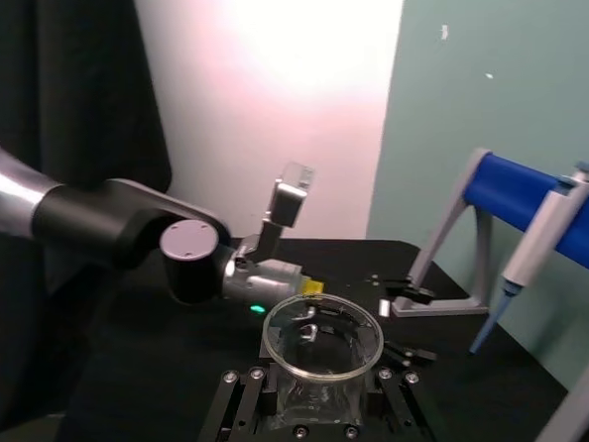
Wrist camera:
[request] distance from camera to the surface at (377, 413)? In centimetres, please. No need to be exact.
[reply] around 15 cm
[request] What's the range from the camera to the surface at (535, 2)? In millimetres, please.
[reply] around 564 mm
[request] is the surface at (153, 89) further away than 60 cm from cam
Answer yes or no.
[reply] yes
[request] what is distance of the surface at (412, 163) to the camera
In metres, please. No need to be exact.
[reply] around 0.93 m
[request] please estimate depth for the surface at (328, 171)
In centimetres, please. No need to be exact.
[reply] around 111 cm
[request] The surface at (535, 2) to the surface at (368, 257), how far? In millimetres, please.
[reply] around 507 mm
